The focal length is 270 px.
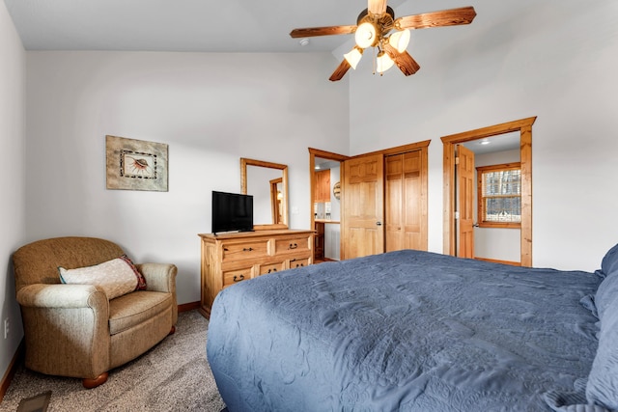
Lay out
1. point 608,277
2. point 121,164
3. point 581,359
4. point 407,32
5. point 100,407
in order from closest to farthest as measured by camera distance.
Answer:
point 581,359
point 608,277
point 100,407
point 407,32
point 121,164

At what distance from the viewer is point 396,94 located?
412 centimetres

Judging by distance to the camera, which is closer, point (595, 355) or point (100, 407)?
point (595, 355)

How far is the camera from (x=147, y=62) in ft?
9.27

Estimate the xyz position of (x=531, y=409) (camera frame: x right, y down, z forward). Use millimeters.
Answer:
(432, 396, 517)

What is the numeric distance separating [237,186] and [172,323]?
1676 mm

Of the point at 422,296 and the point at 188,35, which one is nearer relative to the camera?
the point at 422,296

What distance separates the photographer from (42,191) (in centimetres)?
231

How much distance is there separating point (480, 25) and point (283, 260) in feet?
12.3

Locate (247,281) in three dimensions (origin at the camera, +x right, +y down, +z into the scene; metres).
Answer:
(-0.32, 0.40, 1.40)

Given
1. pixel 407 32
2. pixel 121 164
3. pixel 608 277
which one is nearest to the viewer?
pixel 608 277

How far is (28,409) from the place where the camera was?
151cm

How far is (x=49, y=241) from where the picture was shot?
7.16ft

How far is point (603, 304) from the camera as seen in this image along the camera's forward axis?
35.2 inches

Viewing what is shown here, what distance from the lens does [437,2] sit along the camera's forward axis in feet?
10.8

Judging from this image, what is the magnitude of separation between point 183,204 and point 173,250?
20.6 inches

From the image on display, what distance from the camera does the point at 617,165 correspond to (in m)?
2.45

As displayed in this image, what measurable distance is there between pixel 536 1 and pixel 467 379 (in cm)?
401

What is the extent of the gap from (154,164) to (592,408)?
3273 millimetres

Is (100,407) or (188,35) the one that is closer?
(100,407)

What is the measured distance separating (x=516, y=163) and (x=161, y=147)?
20.5ft

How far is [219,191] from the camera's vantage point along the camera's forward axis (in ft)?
10.6

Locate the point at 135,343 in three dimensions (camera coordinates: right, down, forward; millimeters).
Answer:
(-1238, 987, 1901)
